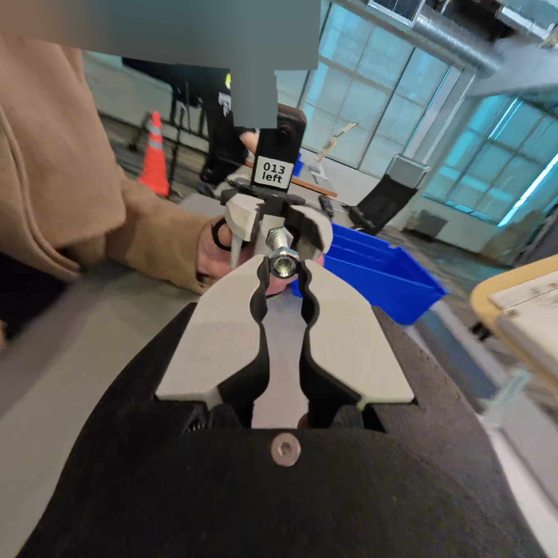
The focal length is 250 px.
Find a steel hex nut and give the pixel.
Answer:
[282, 266]

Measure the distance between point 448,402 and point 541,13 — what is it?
14.384 ft

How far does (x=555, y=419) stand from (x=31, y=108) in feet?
8.854

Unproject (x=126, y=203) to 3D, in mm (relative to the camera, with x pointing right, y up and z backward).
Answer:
(-199, 100, -329)

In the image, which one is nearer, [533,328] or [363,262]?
[533,328]

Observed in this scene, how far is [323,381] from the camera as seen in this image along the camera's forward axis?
0.069m

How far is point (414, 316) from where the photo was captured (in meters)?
0.494

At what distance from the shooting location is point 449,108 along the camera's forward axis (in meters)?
4.155

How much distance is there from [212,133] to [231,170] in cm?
33.5

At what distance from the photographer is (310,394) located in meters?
0.079

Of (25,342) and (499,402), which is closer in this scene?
(25,342)

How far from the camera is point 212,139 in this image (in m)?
2.170

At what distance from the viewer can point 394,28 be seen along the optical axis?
12.388 ft

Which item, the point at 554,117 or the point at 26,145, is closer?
the point at 26,145

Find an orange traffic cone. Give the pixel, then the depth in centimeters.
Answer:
(154, 153), 245.1 centimeters

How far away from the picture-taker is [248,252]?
251 mm

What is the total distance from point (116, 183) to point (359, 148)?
17.632ft

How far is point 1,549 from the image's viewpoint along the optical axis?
0.150 meters

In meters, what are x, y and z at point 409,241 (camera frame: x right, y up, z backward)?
(2.520, 0.726, -4.688)
